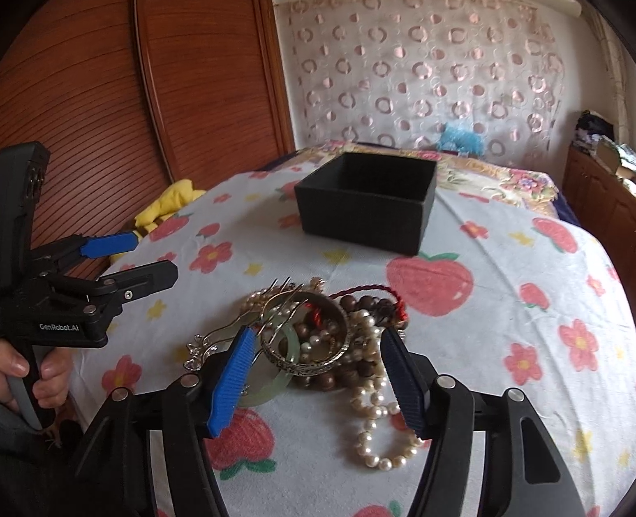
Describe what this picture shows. Black gripper jaws with blue pads reach toward a pile of beaded jewelry and bangles on a printed bed cover, with an open black box behind it and another gripper held by a hand at the left.
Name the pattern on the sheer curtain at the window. Rings and circles
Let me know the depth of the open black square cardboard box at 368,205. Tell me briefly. Depth: 21.5 cm.
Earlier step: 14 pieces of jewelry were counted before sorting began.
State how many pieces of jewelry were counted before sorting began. 14 pieces of jewelry were counted before sorting began.
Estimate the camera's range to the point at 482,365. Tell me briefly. Maybe 13.2 cm.
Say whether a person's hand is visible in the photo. Yes, part of a hand is visible at the left edge.
